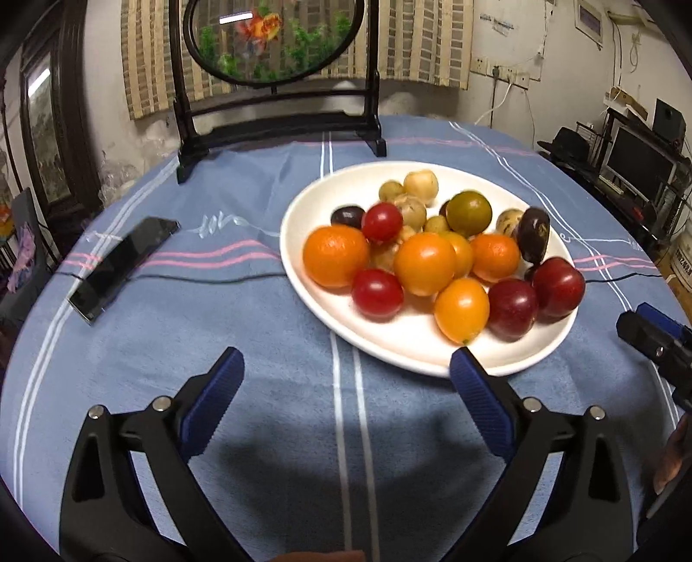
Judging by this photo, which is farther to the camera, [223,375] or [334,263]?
[334,263]

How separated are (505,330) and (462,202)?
4.04 inches

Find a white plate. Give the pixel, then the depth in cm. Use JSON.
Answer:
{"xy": [402, 346], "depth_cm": 15.4}

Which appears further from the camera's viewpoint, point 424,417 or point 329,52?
point 329,52

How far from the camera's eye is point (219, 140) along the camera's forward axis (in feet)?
1.301

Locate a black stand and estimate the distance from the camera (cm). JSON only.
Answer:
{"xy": [277, 126], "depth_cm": 40.5}

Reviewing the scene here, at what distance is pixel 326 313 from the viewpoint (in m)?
0.141

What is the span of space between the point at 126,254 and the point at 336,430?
27.6 centimetres

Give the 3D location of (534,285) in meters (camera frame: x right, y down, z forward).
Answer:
(0.129, 0.008, 0.149)

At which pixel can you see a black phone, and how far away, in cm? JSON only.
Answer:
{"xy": [123, 268], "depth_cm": 20.4}

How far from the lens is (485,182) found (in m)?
0.265

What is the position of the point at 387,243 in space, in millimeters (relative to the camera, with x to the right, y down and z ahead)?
(28, -21, 180)

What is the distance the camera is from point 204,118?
35.00 inches

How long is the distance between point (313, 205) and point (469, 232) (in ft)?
0.450

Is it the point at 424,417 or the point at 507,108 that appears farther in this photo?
the point at 507,108

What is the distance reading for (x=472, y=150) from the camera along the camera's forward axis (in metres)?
0.413

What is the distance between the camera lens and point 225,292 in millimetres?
193

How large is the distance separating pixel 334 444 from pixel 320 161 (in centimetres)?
37.1

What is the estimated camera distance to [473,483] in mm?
97

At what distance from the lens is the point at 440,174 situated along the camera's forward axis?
284 millimetres
